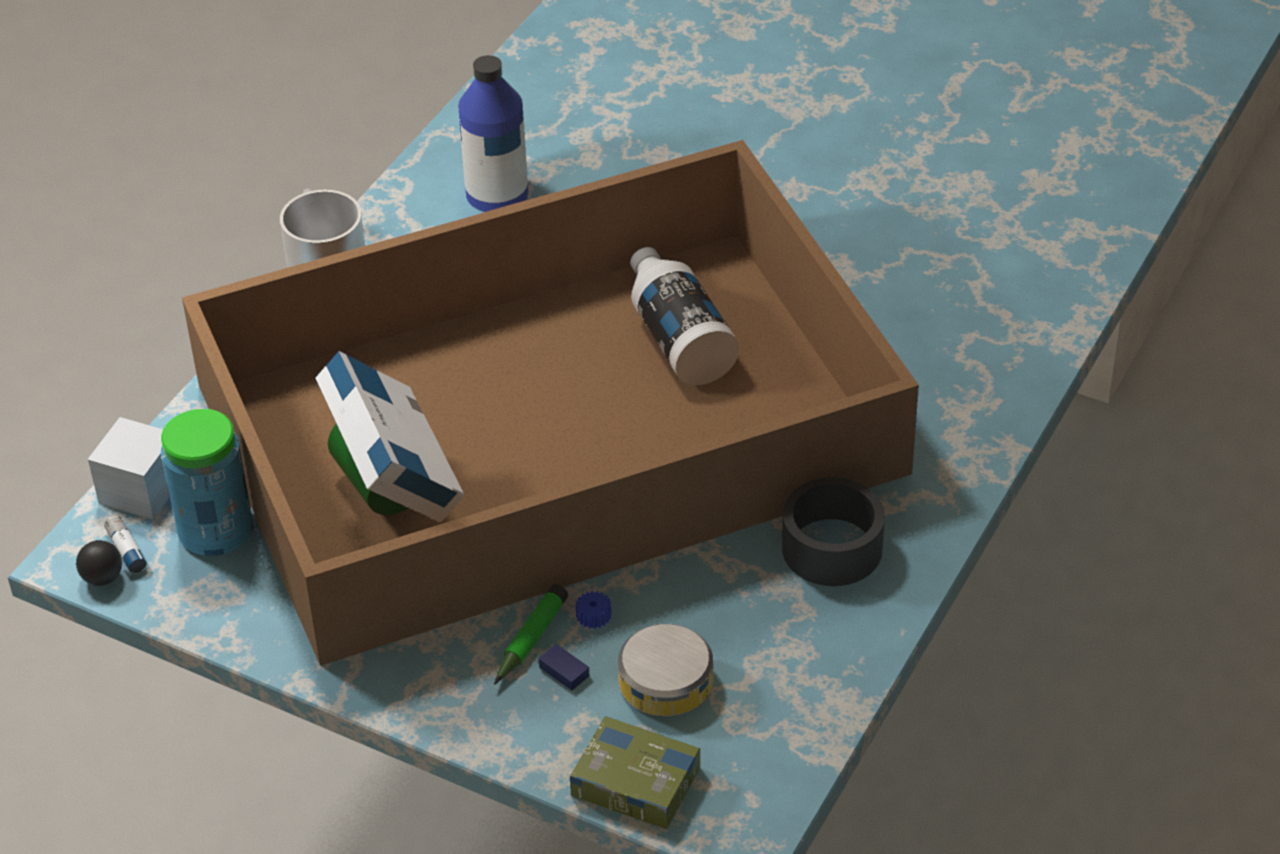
distance camera to the spot at (657, 519) (centimeters): 244
distance from camera to the battery at pixel (125, 544) (centimeters): 248
viewer distance to the spot at (445, 484) (centimeters): 238
true distance the jar at pixel (206, 482) to the block at pixel (564, 667) (centimeters): 37
camera-to-jar at pixel (206, 482) distance (centimeters): 242
measured distance the spot at (217, 278) to the battery at pixel (125, 544) (centimeters): 134
